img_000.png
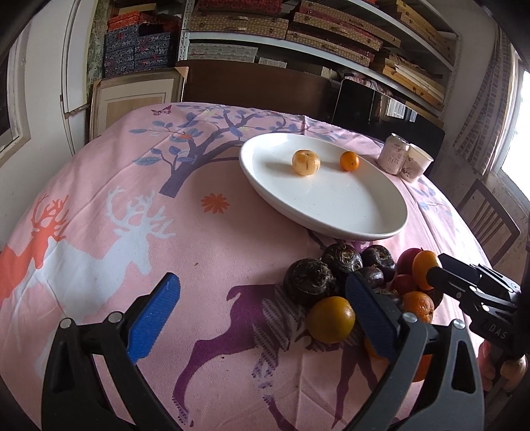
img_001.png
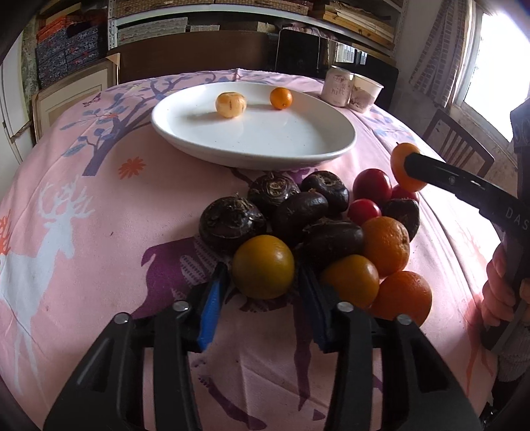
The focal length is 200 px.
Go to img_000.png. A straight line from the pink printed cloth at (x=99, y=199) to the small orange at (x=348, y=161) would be 15 inches long.
